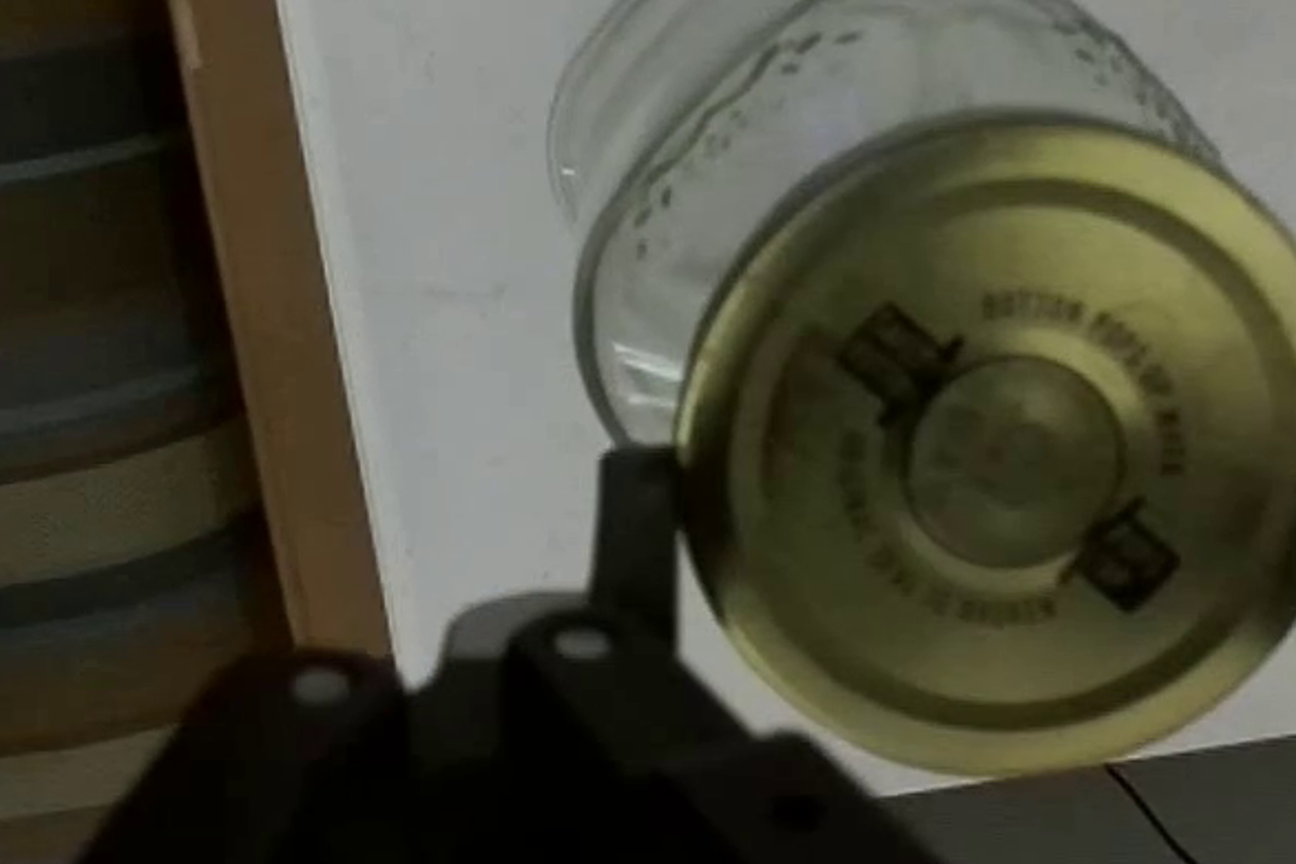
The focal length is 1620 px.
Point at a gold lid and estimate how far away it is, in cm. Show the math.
Pixel: (1011, 427)
Edges: (904, 762), (1115, 129)
Apparent span = sqrt((1115 - 904)^2 + (762 - 129)^2) = 667 px
Physical span: about 6.5 cm
Distance from the camera = focal length * physical span / apparent span = 1620 * 6.5 / 667 = 15.8 cm
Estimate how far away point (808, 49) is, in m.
0.191
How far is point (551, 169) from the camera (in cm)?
31.1
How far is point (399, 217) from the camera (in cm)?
32.6
